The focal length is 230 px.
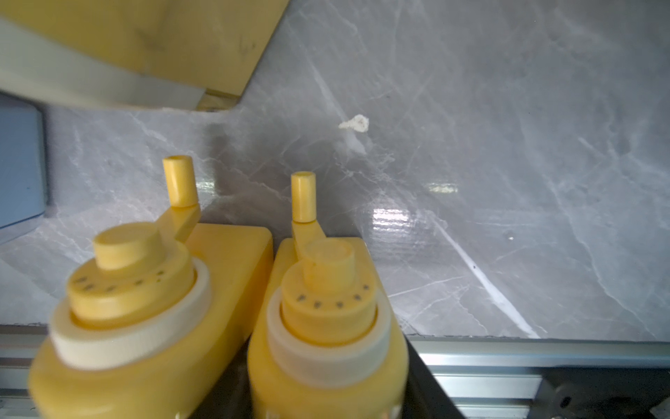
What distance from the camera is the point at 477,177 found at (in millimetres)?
121

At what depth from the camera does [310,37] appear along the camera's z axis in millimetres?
103

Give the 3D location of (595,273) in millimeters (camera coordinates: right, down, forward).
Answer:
(159, 38, 139)

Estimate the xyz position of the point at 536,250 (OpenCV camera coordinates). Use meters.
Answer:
(0.120, 0.024, 0.134)

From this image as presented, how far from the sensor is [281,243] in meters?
0.12

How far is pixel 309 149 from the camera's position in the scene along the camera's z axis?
4.64 inches

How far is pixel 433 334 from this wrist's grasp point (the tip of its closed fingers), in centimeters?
9.6

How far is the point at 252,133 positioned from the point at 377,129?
0.06 meters

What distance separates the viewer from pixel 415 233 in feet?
0.43

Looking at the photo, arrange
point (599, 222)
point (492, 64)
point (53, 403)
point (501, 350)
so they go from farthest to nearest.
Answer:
1. point (501, 350)
2. point (599, 222)
3. point (492, 64)
4. point (53, 403)

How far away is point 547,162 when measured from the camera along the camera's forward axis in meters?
0.12

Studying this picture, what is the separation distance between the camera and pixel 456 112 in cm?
11.2

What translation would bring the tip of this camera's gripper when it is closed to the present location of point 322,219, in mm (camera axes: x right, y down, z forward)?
(-4, -43, 34)

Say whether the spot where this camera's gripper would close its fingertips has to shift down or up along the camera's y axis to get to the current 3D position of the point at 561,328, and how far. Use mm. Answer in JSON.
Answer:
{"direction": "down", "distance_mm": 24}

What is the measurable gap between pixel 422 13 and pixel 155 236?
0.413ft

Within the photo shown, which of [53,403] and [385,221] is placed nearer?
[53,403]

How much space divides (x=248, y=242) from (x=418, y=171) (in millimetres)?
91

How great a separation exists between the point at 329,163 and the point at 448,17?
0.08 meters

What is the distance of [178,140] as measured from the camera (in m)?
0.12

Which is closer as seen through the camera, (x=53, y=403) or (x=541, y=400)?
(x=53, y=403)

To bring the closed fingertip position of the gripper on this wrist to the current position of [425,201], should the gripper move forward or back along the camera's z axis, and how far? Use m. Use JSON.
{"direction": "forward", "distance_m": 0.031}

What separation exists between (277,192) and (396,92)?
74 millimetres

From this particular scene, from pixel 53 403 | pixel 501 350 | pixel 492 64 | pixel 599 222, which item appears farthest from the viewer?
pixel 501 350

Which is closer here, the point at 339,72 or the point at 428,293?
the point at 339,72

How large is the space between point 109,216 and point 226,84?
0.10 meters

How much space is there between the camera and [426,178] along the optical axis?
12.2 centimetres

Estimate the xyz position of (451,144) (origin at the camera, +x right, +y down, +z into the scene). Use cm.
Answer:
(6.2, -2.8, 11.6)
